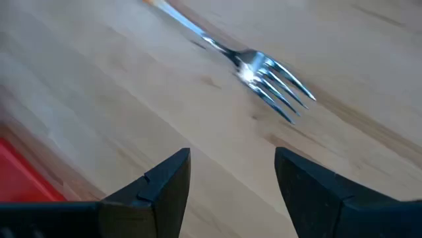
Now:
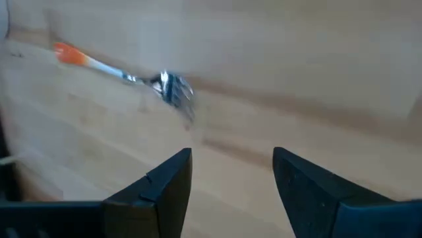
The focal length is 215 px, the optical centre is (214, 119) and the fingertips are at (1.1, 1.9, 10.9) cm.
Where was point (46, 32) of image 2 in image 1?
out of view
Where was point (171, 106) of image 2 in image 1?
[246, 88]
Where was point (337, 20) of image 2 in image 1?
out of view
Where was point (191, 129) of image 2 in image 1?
[260, 119]
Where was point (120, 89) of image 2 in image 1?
[186, 46]
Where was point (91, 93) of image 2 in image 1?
[141, 36]
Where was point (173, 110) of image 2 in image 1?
[246, 93]
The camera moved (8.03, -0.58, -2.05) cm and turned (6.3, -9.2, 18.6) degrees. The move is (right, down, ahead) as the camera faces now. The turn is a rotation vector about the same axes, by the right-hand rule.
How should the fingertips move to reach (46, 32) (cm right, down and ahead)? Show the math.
Match in image 1: out of view, so can't triangulate
Depth ~ 24.1 cm
Right of the camera ~ -19.2 cm
Down from the camera ~ -9.8 cm
Offset = (right, down, depth) - fingertips = (-19.2, -9.8, 24.1) - (1.1, 1.9, 10.9) = (-20.3, -11.7, 13.2) cm
Between the fingers? no
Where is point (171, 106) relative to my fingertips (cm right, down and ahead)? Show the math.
Match in image 1: (246, 88)
Lens distortion: small
With the camera's turn undone = (246, 88) rotated by (-6.3, 9.2, -18.6) degrees = (273, 96)
Shift in x = 273 - 171 = 102 px
Pixels from centre = 273 - 214 = 59 px
Depth = (focal length * move right - pixels from centre * move ahead) / shift = (215 * 8.03 - 59 * (-2.05)) / 102 = (1726.45 - (-120.95)) / 102 = 1847.4 / 102 = 18.1 cm
Right of the camera = (x - centre x) * depth / focal length = (171 - 214) * 18.1 / 215 = -3.6 cm
Down from the camera = (y - centre y) * depth / focal length = (106 - 119) * 18.1 / 215 = -1.1 cm
Offset = (right, down, depth) - fingertips = (-3.6, -1.1, 18.1) - (1.1, 1.9, 10.9) = (-4.7, -3.0, 7.2) cm
Between the fingers? no
